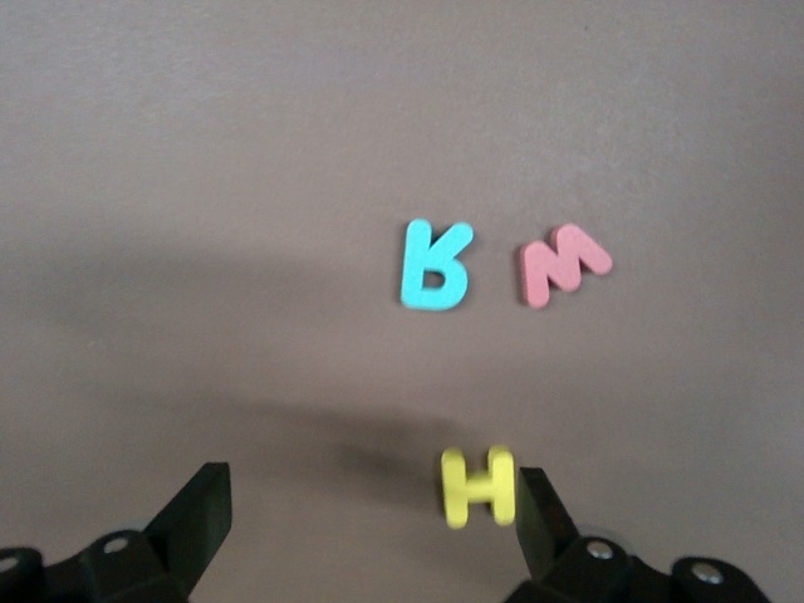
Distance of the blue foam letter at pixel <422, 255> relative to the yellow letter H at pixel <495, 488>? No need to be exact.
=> Estimated: 102 mm.
